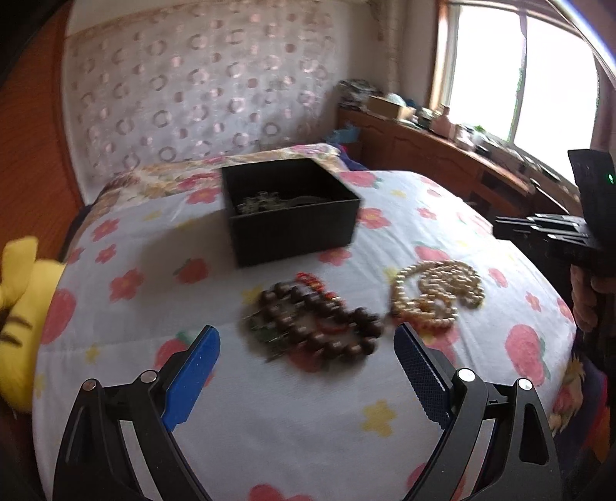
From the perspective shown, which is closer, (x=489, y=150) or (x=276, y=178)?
(x=276, y=178)

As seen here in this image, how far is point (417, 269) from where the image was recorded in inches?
9.26

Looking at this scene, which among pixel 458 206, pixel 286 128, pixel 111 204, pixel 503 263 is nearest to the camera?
pixel 503 263

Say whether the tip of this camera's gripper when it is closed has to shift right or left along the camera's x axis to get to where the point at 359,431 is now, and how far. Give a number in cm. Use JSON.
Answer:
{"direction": "right", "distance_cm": 3.4}

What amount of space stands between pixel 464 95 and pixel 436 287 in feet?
6.787

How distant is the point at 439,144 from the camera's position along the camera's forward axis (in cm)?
117.6

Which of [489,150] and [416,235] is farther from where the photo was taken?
[489,150]

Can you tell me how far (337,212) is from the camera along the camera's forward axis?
21.9cm

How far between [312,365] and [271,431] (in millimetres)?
55

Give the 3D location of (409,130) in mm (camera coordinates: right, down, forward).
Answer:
(707, -911, 1343)

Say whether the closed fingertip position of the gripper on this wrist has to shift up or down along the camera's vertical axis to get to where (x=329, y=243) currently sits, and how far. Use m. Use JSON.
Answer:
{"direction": "up", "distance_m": 0.054}

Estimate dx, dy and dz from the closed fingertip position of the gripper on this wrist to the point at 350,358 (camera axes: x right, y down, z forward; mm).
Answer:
(32, 35, 30)

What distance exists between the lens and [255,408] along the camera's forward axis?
0.128 metres

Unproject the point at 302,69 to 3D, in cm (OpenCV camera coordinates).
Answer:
(-4.0, -166.4, 154.1)

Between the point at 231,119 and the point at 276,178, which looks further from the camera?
the point at 231,119

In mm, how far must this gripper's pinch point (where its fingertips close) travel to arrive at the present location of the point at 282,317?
45

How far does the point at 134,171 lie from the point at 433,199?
136.2cm

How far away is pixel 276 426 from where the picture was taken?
12.1 centimetres

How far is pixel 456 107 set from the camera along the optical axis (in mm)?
1366

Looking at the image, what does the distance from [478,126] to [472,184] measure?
1.740 ft

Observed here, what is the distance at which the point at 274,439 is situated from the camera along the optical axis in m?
0.114

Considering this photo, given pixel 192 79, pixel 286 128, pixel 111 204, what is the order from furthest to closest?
pixel 286 128
pixel 192 79
pixel 111 204

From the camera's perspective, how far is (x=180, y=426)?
0.110 meters

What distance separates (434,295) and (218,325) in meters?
0.197

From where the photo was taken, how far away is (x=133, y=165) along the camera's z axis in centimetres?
147.8

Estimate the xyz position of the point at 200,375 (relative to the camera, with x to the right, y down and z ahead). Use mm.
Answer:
(-45, 48, 84)

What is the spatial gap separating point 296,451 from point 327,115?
2381mm
